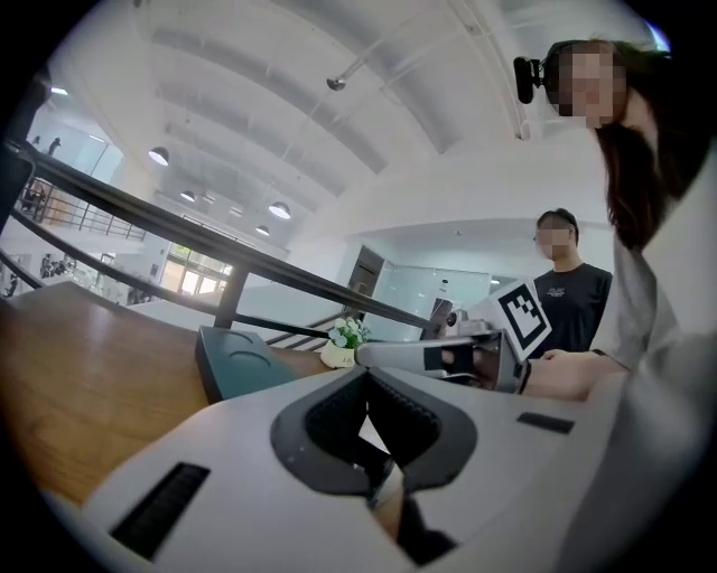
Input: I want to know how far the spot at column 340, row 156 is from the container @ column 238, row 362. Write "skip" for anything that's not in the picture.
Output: Approximately 3.91 m
